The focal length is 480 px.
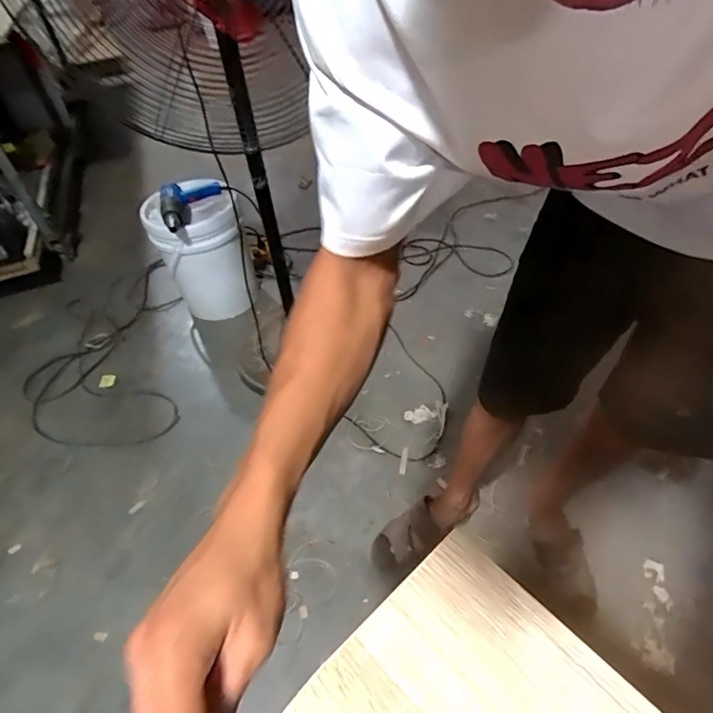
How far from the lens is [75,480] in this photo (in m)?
1.29

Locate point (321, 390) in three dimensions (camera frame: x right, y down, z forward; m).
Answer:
(-0.025, 0.025, 0.343)

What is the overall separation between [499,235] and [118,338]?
1.47 m

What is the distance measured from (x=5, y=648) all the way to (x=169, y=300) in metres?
1.25

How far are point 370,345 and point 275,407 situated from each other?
0.10 m

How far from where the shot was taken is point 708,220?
1.415 feet

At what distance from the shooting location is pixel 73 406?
1497mm

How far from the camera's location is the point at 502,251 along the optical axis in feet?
5.73

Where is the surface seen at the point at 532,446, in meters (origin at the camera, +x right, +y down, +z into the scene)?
(0.446, 0.227, 1.204)

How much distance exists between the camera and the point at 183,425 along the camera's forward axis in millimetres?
1435

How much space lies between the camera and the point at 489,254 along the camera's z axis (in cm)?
173.7

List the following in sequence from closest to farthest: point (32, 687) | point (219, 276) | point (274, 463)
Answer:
point (274, 463) < point (32, 687) < point (219, 276)

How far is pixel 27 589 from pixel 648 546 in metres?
1.39

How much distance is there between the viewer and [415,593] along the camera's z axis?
0.26 meters

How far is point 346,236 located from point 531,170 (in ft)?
0.46

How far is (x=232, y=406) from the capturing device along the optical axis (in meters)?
1.45

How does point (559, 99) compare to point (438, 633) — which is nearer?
point (559, 99)

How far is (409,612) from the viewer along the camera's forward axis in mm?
254

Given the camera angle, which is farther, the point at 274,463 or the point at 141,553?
the point at 141,553

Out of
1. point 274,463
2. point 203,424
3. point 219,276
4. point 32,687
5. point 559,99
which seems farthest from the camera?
point 219,276

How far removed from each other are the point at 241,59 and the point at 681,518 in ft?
4.46

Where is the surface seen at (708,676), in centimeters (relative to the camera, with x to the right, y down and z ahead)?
(65.2, 59.1, 88.0)

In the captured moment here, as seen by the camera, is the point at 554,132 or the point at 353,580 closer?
the point at 554,132
